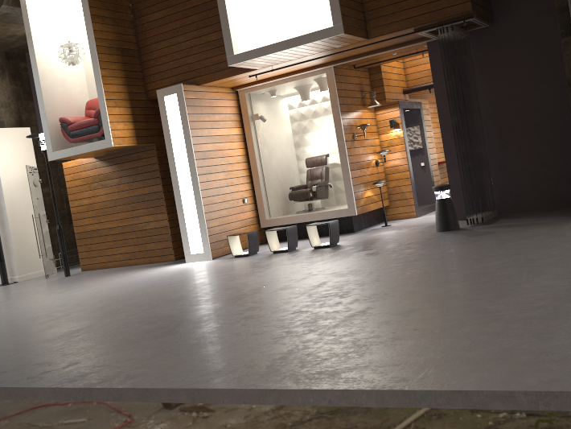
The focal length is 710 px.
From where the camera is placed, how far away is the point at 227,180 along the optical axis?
13.1 m

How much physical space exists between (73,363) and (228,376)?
172 centimetres

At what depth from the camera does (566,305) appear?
4818 millimetres

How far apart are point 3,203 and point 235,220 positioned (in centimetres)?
506

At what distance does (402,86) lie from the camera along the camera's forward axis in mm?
15061

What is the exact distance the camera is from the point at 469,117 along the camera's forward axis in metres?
10.8

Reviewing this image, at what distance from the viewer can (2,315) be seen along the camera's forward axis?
9229mm

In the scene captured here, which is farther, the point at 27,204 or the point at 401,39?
the point at 27,204

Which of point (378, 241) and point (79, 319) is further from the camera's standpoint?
point (378, 241)

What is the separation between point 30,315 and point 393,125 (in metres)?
7.99

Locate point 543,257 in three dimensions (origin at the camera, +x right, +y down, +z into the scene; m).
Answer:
(2.46, 0.41, 6.94)

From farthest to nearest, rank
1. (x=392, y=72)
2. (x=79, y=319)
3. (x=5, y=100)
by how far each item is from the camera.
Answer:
1. (x=5, y=100)
2. (x=392, y=72)
3. (x=79, y=319)

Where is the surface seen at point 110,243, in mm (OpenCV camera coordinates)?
(-3476, 576, 14009)

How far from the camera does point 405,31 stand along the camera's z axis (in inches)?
430

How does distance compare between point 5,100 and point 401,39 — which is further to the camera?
point 5,100

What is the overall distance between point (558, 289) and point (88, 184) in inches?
419

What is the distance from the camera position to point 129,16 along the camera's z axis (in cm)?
1301

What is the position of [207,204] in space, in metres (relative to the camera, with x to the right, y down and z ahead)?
(-1.37, -0.17, 12.41)

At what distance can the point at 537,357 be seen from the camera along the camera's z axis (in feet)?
12.3

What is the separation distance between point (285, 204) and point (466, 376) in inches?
429

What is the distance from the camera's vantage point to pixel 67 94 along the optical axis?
44.0ft

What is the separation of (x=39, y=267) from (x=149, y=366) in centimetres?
1088

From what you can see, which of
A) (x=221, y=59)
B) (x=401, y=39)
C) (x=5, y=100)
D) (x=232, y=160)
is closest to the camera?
(x=401, y=39)
